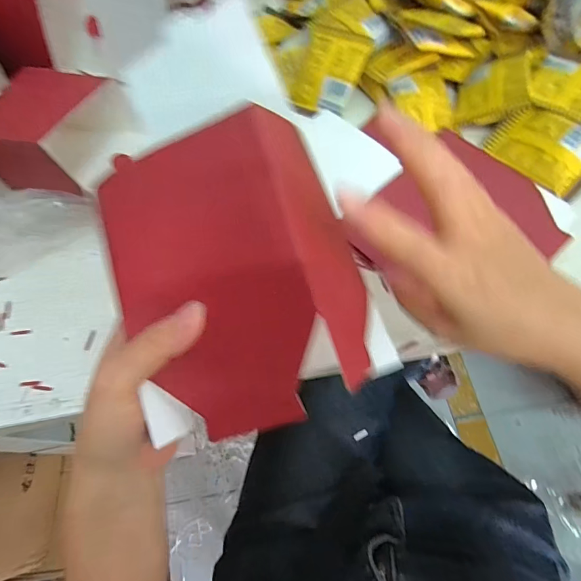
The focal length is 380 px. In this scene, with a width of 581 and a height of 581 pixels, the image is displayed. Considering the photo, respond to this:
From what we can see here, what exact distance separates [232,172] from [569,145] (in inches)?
13.07

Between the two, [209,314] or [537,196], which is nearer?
[209,314]

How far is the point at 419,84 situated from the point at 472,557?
456mm

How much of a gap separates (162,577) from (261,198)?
233mm

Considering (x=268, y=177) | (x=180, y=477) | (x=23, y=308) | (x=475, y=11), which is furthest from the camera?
(x=180, y=477)

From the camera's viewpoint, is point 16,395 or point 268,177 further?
point 16,395

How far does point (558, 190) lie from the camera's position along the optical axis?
346 millimetres

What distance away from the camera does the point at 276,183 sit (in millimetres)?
177

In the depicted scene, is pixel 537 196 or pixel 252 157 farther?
pixel 537 196

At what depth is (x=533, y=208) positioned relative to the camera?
343 mm

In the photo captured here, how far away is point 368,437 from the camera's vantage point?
1.316 ft

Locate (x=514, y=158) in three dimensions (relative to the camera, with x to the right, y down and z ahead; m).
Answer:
(0.216, -0.127, 0.363)

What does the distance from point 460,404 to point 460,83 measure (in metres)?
0.79

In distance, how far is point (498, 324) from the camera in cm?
19.0

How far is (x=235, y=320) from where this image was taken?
0.19 metres

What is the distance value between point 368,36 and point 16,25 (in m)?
0.39

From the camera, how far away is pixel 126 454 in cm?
19.2

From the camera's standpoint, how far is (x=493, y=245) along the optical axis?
0.19 metres

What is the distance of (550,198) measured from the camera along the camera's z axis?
1.123 ft

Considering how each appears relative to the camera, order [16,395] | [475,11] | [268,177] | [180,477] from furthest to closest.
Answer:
[180,477]
[475,11]
[16,395]
[268,177]

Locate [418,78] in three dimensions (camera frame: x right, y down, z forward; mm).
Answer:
(136, -226, 402)

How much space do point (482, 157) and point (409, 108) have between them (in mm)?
88

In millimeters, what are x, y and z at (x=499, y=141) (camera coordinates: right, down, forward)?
(205, -146, 372)
